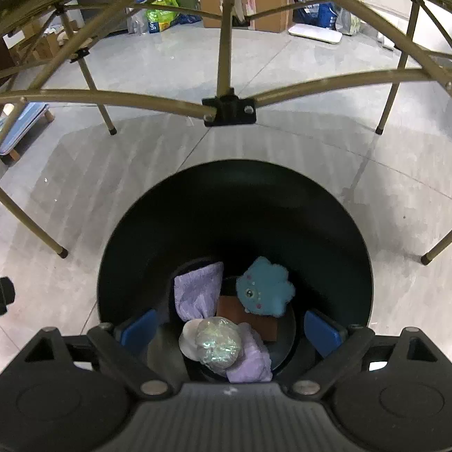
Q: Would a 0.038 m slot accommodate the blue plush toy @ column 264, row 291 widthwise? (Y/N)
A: N
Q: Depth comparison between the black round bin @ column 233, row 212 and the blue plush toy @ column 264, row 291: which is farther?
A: blue plush toy
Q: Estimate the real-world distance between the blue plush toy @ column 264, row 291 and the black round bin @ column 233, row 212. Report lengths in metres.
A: 0.137
